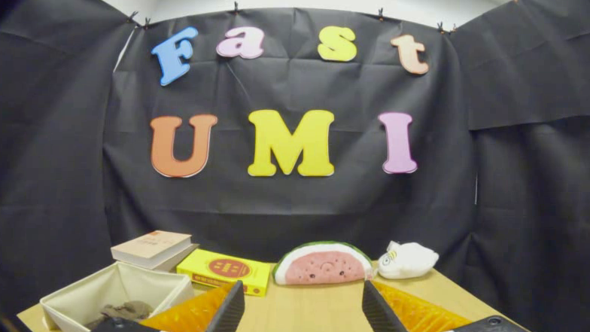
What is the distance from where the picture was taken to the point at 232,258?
734mm

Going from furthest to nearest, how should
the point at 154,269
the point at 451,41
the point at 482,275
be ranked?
the point at 451,41, the point at 482,275, the point at 154,269

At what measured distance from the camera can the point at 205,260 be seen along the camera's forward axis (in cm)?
66.8

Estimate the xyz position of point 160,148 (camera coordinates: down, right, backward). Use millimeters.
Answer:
(-100, -633, -1016)

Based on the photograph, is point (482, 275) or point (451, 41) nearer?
point (482, 275)

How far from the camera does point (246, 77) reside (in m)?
1.047

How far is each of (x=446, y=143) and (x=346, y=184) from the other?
55.0 centimetres

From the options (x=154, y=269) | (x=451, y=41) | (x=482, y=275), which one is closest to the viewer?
(x=154, y=269)

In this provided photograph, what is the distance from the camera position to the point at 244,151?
1019mm

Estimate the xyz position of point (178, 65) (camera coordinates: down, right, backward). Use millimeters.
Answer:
(-615, -619, -1069)

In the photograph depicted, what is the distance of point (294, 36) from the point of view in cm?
106.8

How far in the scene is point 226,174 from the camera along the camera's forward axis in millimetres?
1007

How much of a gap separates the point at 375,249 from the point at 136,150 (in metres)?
1.243

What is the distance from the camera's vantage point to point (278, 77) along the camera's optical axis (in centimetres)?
104.6

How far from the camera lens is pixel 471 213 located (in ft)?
3.097

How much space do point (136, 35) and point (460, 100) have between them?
1971mm

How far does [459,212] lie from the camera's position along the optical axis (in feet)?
3.118

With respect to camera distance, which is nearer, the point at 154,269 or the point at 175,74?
the point at 154,269

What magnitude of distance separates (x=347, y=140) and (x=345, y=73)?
0.376 metres

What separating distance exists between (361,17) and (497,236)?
148.2 cm

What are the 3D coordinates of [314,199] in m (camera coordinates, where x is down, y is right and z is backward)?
(0.160, 0.081, -0.991)

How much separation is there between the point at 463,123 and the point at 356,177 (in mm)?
668

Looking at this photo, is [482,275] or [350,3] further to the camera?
[350,3]
